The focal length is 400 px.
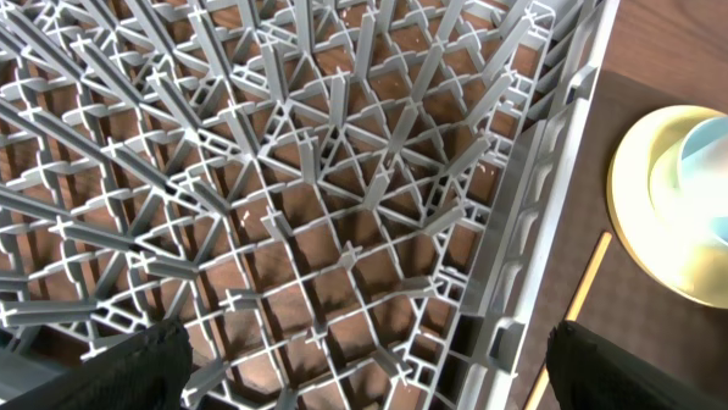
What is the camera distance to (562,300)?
33.5 cm

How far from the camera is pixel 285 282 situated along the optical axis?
31.9 centimetres

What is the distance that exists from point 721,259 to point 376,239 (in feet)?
1.033

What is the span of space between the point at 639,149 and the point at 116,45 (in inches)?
18.94

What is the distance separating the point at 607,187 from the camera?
0.358 meters

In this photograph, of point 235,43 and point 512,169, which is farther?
point 235,43

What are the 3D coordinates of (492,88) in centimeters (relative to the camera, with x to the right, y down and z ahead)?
(9.7, -8.8, 29.7)

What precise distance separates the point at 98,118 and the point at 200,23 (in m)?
0.133

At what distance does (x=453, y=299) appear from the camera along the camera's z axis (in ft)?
1.057

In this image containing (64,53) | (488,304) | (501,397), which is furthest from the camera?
(64,53)

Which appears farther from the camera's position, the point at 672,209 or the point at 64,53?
the point at 672,209

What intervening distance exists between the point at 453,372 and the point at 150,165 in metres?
0.278

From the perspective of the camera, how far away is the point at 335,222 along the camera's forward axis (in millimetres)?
332

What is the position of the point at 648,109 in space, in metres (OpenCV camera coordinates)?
(0.279, -0.094, 0.384)

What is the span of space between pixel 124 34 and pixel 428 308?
0.352 meters

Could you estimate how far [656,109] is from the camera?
1.264 feet

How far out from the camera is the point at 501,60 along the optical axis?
0.341m

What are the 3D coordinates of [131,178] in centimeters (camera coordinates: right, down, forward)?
(-19.2, -2.2, 32.6)

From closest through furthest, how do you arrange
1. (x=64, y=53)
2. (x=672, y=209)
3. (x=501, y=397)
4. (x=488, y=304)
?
(x=501, y=397)
(x=488, y=304)
(x=64, y=53)
(x=672, y=209)

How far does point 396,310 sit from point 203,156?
0.669 feet

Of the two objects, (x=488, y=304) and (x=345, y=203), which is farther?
(x=345, y=203)

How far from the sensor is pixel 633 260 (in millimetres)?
349

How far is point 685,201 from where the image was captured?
0.320m
